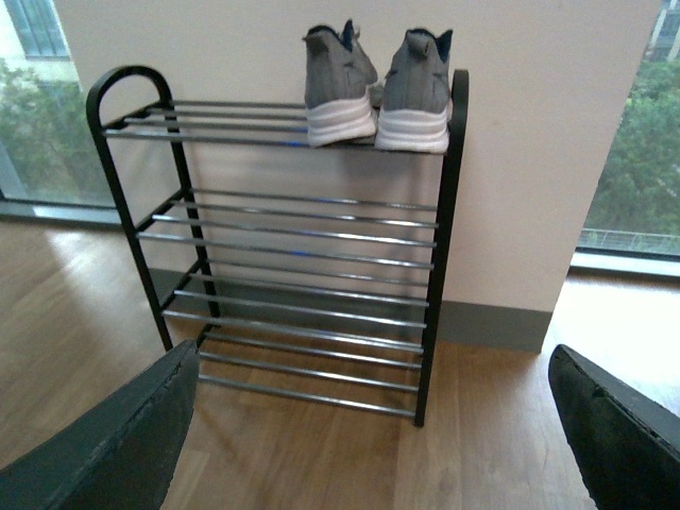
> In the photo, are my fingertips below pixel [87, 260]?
yes
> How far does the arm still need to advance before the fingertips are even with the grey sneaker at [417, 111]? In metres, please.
0.392 metres
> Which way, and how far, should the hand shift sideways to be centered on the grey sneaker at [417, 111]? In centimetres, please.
7.2 centimetres right
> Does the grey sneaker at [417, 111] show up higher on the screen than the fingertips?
yes
